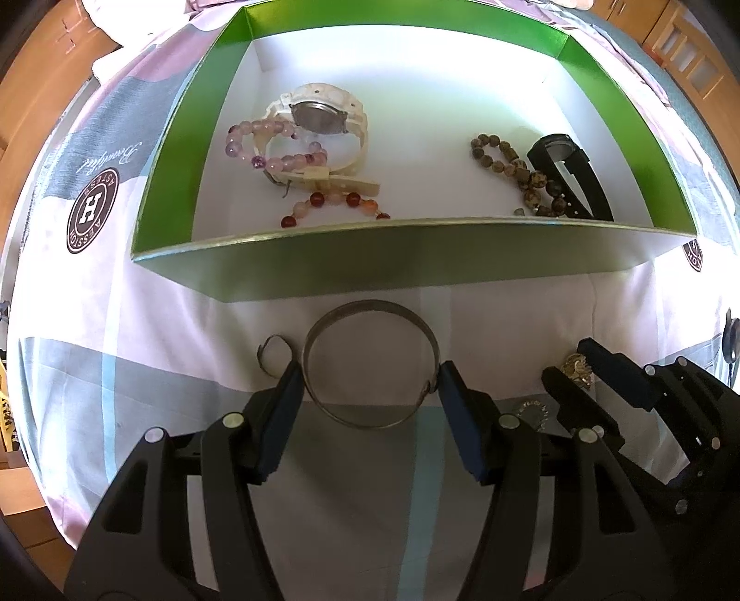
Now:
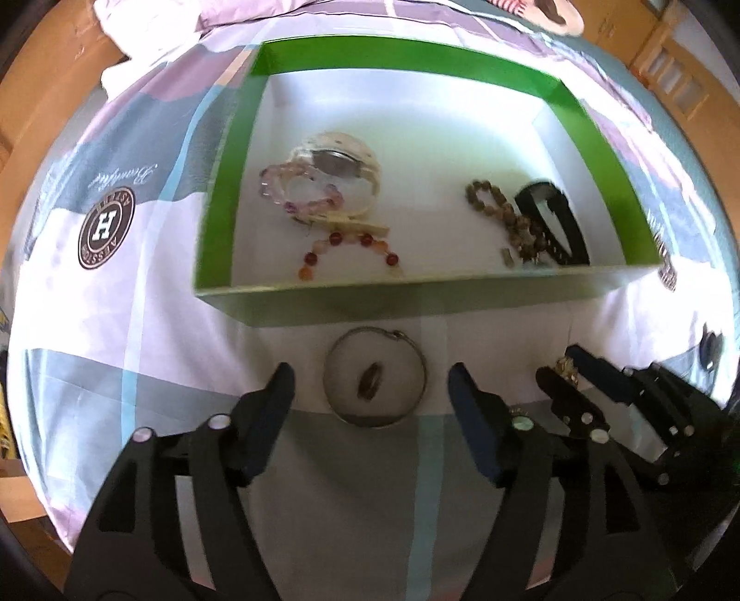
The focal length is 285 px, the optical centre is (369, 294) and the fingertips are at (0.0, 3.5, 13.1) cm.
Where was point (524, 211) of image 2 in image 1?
[538, 167]
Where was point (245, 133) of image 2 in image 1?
[217, 93]
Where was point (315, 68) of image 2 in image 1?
[300, 28]
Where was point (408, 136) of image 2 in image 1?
[403, 93]
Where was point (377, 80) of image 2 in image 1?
[369, 38]
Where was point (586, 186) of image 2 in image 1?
[607, 149]
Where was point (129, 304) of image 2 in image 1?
[108, 285]
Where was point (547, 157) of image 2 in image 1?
[563, 118]
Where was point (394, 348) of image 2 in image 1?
[388, 327]
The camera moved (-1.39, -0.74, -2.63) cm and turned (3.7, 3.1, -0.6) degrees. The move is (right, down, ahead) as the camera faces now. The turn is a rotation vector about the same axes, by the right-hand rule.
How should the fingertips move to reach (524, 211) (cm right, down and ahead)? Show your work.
In image 1: (538, 167)
Lens distortion: too large to triangulate
Depth by eye ≈ 18.5 cm
Right of the camera ≈ 11.6 cm
Down from the camera ≈ -6.3 cm
From the fingertips = (right, down, depth) - fingertips = (11.6, -6.3, 18.5) - (0.0, 3.5, 13.1) = (11.6, -9.8, 5.4) cm
Between the fingers? no
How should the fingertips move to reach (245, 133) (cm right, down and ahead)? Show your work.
In image 1: (217, 93)
Lens distortion: too large to triangulate
Depth by eye ≈ 13.7 cm
Right of the camera ≈ -7.4 cm
Down from the camera ≈ -9.5 cm
From the fingertips = (right, down, depth) - fingertips = (-7.4, -9.5, 13.7) - (0.0, 3.5, 13.1) = (-7.4, -13.0, 0.6) cm
Between the fingers? no
